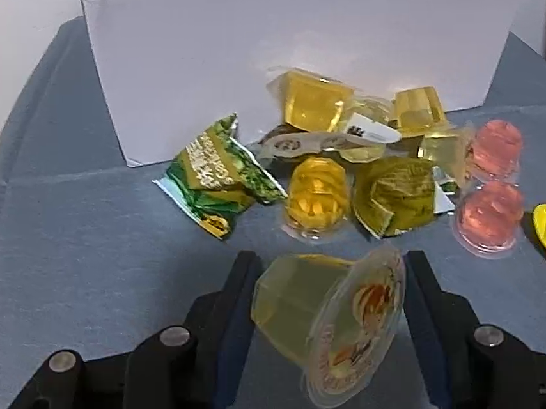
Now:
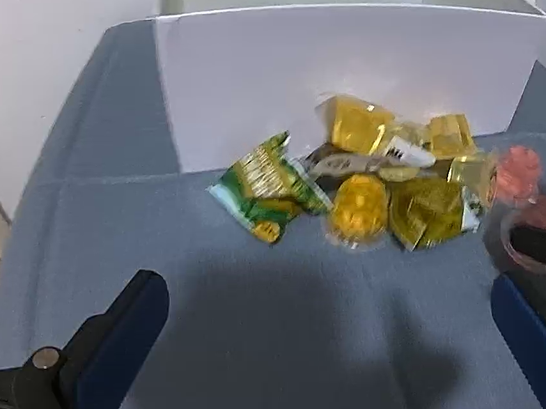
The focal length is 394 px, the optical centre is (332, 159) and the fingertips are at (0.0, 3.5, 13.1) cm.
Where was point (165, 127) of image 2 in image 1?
[109, 118]
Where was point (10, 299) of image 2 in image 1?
out of view
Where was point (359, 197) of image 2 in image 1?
[317, 182]
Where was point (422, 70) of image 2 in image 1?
[383, 40]
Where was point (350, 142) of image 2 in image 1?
[305, 121]
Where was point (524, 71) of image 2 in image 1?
[498, 42]
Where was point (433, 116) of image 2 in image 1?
[399, 90]
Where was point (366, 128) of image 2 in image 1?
[323, 104]
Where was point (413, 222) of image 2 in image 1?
[378, 207]
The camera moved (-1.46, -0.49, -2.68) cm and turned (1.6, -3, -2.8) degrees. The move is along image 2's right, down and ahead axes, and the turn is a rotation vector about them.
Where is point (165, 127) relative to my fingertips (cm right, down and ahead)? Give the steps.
Same point in image 1: (109, 118)
Lens distortion: too large to triangulate
Estimated depth: about 30.4 cm
Right of the camera: about -13.8 cm
Down from the camera: about -2.6 cm
From the fingertips = (right, down, depth) - fingertips = (-13.8, -2.6, 30.4) - (0.0, 3.5, 13.1) = (-13.8, -6.1, 17.3) cm
Between the fingers? no
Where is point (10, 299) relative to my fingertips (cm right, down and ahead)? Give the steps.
Same point in image 1: out of view, so can't triangulate
Estimated depth: about 17.4 cm
Right of the camera: about -20.4 cm
Down from the camera: about 8.9 cm
From the fingertips = (right, down, depth) - fingertips = (-20.4, 8.9, 17.4) - (0.0, 3.5, 13.1) = (-20.4, 5.4, 4.3) cm
Between the fingers? no
